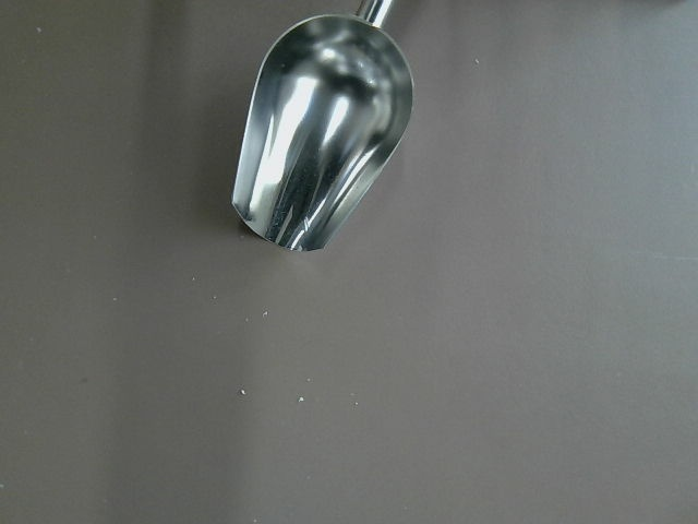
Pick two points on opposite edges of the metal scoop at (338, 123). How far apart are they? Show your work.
True size: about 9.4 cm
Endpoints: (251, 99), (399, 141)
Size in the image = sqrt((399 - 251)^2 + (141 - 99)^2) = 154 px
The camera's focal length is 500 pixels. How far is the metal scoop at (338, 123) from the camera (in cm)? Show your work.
Depth = focal length * true size / size in the image = 500 * 9.4 / 154 = 30.5 cm
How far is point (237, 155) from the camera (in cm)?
34.3
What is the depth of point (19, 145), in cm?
33.8
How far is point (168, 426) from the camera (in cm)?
33.8
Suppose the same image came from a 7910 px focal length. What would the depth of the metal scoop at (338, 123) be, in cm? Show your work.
Depth = focal length * true size / size in the image = 7910 * 9.4 / 154 = 482.8 cm
